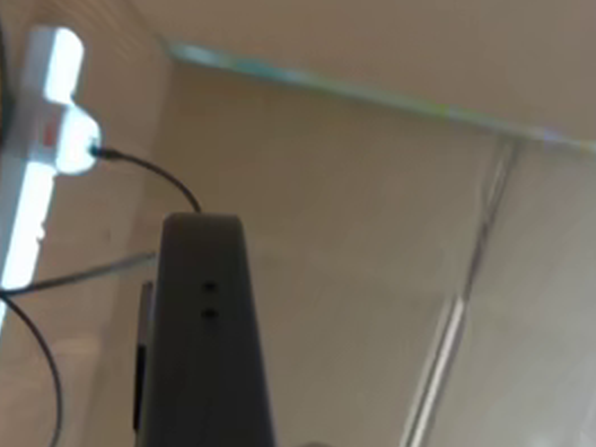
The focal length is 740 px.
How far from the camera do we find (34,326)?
0.69 metres

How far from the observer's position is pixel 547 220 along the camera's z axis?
1.00 metres

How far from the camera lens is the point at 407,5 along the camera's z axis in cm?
62.5

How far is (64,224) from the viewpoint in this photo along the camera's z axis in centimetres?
71.3

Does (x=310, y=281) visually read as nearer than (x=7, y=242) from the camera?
No

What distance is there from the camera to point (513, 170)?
3.307 feet

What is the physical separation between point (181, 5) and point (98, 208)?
23.7cm

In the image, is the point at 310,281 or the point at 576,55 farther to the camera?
the point at 310,281

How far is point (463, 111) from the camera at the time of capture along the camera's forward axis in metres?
0.96

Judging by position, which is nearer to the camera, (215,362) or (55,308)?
(215,362)

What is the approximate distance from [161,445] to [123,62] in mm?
761

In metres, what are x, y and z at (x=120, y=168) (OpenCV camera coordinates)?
(-0.214, -0.067, 0.873)

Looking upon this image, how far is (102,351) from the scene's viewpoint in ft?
3.25

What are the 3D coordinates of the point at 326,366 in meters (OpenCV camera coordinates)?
(0.035, 0.194, 1.004)

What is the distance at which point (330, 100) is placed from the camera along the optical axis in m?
1.02

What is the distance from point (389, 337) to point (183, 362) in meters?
0.94

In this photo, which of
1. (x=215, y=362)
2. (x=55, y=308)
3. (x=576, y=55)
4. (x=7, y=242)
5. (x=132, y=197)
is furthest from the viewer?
(x=132, y=197)

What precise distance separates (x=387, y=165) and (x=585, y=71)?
34.8 cm

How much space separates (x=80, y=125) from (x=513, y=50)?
0.38 m

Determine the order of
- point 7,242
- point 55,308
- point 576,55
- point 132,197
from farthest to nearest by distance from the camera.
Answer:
point 132,197, point 55,308, point 576,55, point 7,242

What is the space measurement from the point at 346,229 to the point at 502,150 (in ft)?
0.70

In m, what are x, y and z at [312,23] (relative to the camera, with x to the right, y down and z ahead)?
(0.009, -0.187, 0.730)

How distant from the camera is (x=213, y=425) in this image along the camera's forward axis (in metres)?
0.08
